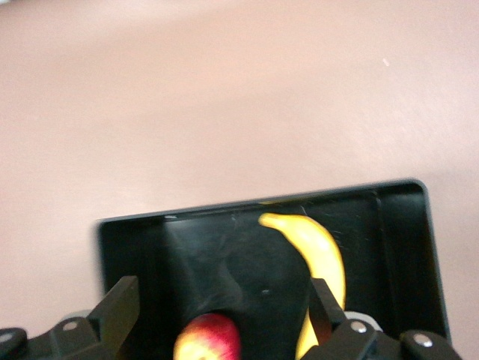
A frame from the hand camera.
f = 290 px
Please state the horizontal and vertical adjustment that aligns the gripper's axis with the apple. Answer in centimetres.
2.3 centimetres left, 11.4 centimetres down
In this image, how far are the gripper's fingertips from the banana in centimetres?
Around 18.0 centimetres
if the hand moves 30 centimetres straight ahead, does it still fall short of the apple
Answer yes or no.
No
